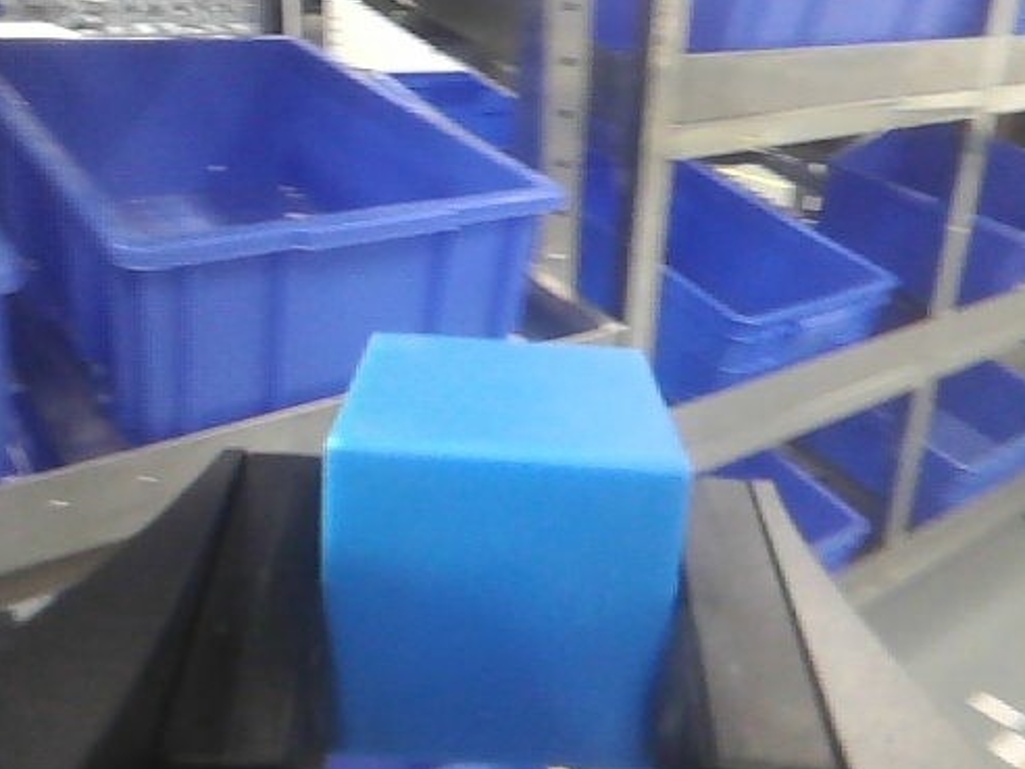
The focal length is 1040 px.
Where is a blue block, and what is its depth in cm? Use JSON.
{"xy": [501, 555], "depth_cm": 9.3}
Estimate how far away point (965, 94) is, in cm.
137.3
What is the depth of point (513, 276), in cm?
85.3
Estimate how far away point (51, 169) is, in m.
0.736
